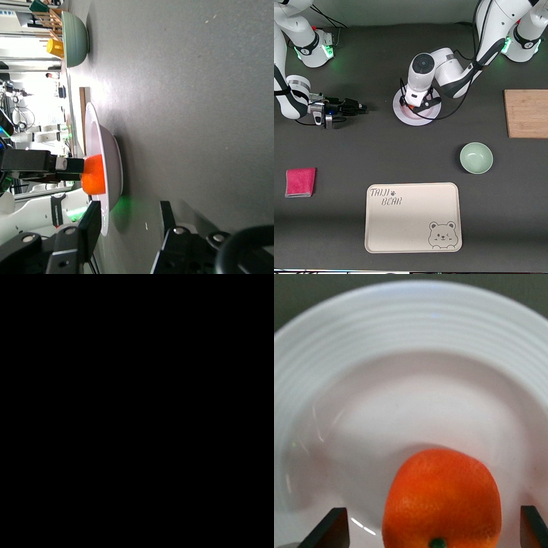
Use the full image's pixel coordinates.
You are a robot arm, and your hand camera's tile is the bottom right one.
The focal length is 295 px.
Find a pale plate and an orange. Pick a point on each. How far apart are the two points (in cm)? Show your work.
Pale plate: at (421, 320), depth ≈ 14.2 cm
Orange: at (442, 510), depth ≈ 13.9 cm
Difference across the image ≈ 9.1 cm
Depth difference = 14.2 - 13.9 = 0.3 cm
Distance = sqrt(difference across the image^2 + depth difference^2) = sqrt(9.1^2 + 0.3^2) = 9.1 cm
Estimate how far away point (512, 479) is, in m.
0.18
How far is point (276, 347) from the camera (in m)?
0.14
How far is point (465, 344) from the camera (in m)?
0.15
